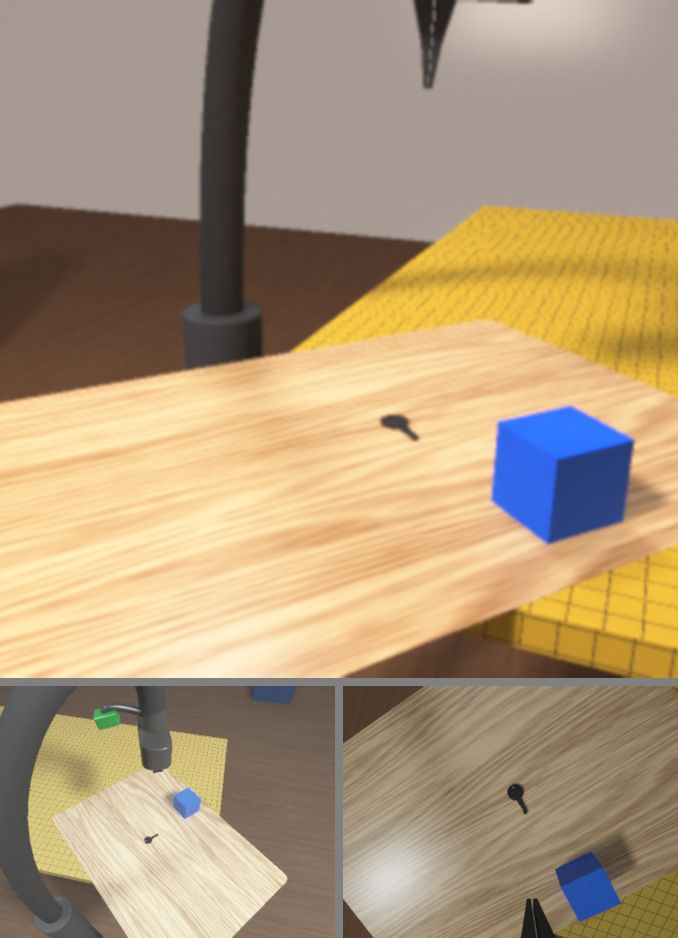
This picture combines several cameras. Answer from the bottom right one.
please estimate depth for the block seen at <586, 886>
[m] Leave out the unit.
0.369

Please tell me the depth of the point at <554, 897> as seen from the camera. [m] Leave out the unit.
0.440

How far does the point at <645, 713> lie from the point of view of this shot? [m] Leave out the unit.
0.379

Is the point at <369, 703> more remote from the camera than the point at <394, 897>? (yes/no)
yes

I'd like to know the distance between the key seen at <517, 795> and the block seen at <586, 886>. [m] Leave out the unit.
0.164

